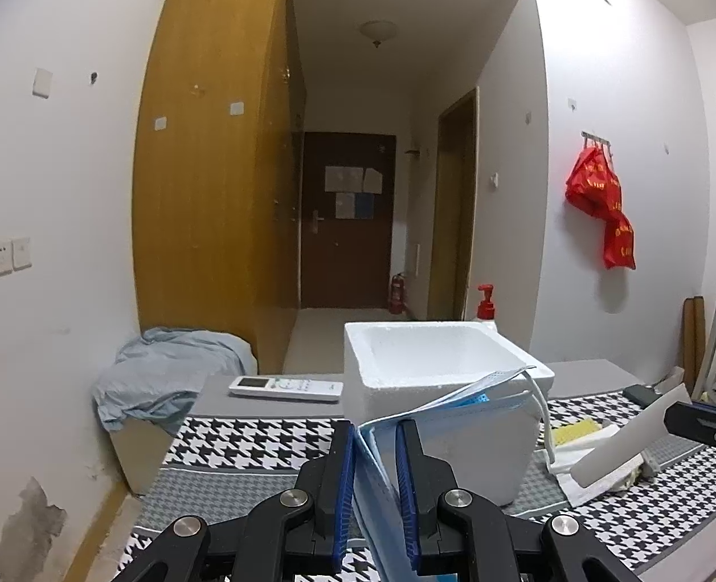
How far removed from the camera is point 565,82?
4.166 feet

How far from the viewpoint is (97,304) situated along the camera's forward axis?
3.507ft

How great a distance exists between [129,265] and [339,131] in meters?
3.028

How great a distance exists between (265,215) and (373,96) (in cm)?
279.2

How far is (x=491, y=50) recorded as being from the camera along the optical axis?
5.714ft

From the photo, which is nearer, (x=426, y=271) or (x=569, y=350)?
(x=569, y=350)

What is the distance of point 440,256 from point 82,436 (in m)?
2.819

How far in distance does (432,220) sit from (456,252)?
0.363m

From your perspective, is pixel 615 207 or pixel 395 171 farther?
pixel 395 171

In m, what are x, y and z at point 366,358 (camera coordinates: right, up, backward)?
(0.008, -0.060, -0.309)

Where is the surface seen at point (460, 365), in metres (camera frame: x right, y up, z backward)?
(0.129, -0.092, -0.421)

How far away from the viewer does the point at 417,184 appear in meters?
3.508

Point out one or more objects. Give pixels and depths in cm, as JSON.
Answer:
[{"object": "blue face mask", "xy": [378, 504], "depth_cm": 9.7}]

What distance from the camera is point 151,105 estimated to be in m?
1.232

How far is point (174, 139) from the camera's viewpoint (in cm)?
128.6

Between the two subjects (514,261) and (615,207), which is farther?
(514,261)

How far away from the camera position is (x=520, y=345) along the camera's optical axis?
5.227ft

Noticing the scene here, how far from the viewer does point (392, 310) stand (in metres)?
3.943
